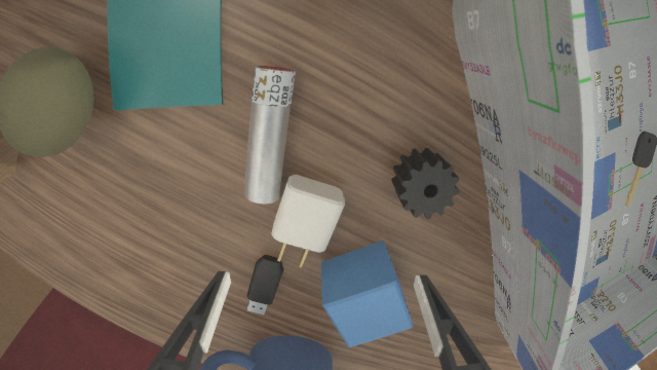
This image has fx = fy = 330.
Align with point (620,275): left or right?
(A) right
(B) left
A
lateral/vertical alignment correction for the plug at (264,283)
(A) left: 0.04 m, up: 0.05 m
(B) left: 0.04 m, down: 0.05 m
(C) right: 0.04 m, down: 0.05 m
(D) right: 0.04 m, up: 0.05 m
B
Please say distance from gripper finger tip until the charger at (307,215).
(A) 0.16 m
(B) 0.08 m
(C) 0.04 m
C
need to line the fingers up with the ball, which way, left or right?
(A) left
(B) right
A
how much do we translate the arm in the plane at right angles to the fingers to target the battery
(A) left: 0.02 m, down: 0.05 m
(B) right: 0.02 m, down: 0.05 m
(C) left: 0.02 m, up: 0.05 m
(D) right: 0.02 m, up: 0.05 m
C
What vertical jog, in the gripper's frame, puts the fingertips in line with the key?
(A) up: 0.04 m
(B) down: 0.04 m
A
